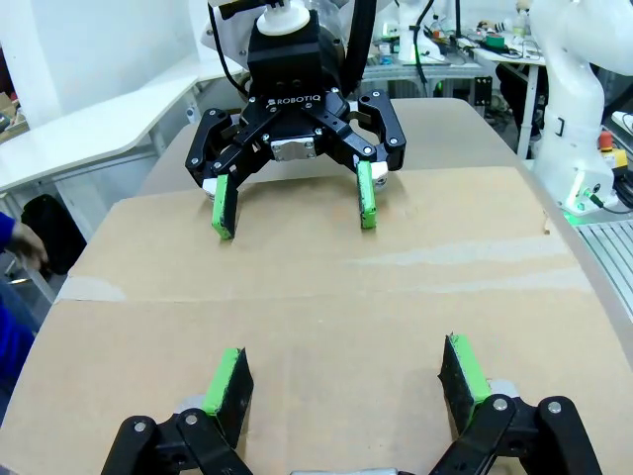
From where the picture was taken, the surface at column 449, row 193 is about 241 mm away.
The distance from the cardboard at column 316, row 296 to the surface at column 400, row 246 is 60 mm.
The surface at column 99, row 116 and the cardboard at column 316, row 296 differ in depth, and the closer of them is the cardboard at column 316, row 296.
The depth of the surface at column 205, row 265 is 216 mm.
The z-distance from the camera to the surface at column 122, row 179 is 1619 mm.
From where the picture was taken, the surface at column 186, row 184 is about 507 mm away.
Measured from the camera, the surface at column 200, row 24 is 1587 mm away.
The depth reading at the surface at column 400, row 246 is 210 mm.
